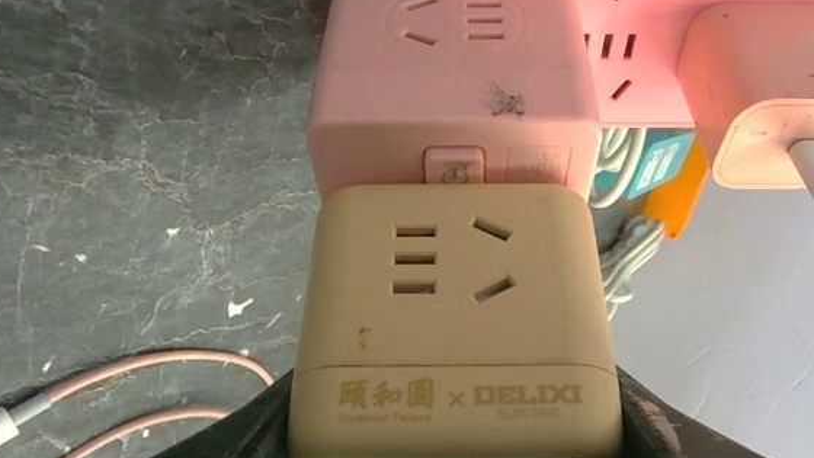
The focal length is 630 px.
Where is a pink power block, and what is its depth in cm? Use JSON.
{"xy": [452, 101], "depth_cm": 12.2}
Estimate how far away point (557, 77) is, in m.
0.126
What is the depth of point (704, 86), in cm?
15.8
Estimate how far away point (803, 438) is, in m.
0.717
